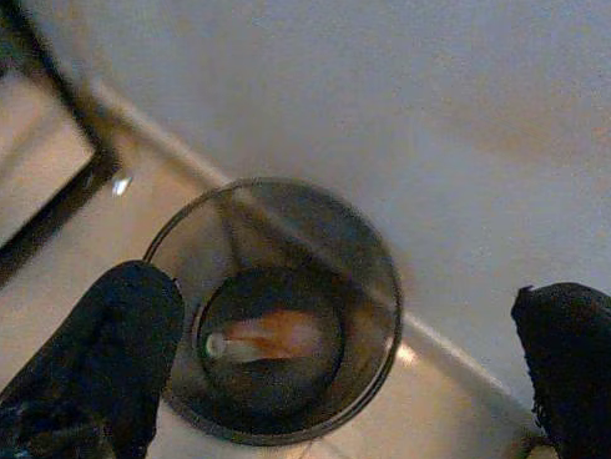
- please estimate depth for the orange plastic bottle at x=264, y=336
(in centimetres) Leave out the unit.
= 66.5
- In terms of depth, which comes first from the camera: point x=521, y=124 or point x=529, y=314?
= point x=529, y=314
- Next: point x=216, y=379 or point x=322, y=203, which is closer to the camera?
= point x=322, y=203
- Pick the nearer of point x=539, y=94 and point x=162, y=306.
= point x=162, y=306
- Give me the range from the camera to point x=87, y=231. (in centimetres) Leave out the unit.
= 71.8
